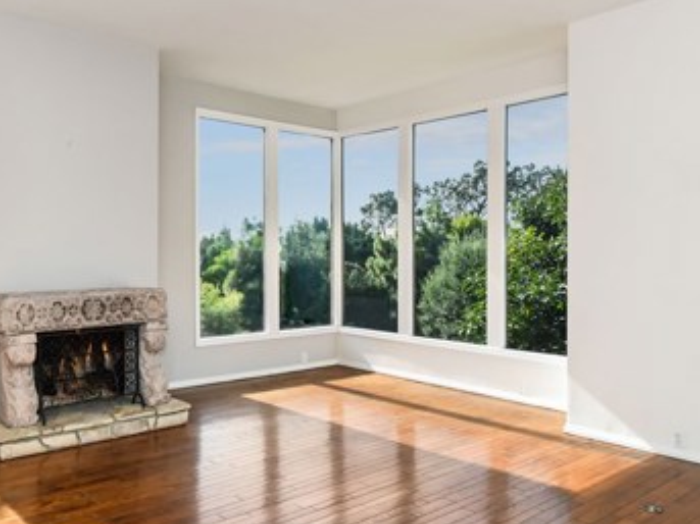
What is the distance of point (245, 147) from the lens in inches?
266

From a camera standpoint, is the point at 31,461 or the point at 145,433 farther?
the point at 145,433

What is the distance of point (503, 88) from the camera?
6100mm

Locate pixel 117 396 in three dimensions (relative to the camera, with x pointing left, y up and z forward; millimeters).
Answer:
(1839, -1058, 5000)

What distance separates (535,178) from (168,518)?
13.7 ft

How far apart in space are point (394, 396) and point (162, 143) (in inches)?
126

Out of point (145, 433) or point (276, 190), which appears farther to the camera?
point (276, 190)

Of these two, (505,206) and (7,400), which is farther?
(505,206)

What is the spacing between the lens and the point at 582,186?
5.06 m

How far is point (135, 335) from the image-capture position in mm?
4961

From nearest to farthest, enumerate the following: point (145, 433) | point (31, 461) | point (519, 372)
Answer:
point (31, 461)
point (145, 433)
point (519, 372)

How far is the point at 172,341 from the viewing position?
6119 mm

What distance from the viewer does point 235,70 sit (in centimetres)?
591

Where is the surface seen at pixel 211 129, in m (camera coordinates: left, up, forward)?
(1.42, 1.36, 6.41)

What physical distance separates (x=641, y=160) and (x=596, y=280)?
0.90 m

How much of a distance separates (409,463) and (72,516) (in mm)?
2074

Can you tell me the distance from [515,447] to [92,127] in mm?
3865

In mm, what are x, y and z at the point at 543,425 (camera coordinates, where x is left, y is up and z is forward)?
(-1427, -1219, 5403)

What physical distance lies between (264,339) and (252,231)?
1.16m

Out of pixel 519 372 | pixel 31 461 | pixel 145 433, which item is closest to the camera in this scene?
pixel 31 461

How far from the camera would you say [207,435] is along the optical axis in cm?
473

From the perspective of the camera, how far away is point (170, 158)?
19.8 ft

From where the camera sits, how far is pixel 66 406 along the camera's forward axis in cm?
468
